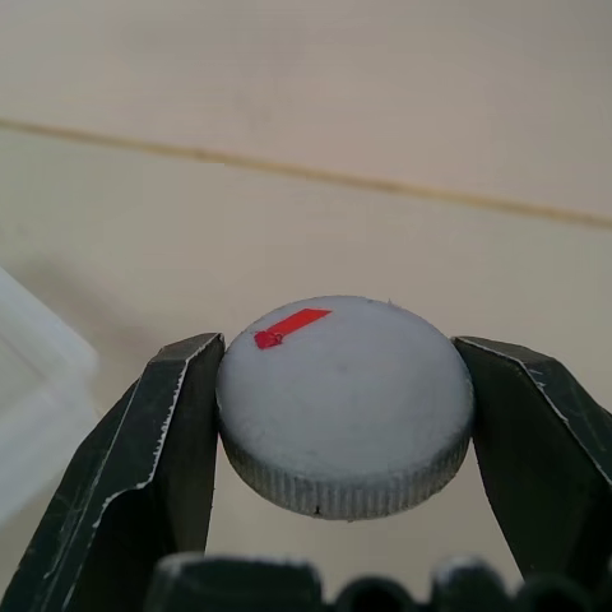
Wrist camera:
Q1. Does the lid measure less than 3 centimetres from side to side?
A1. no

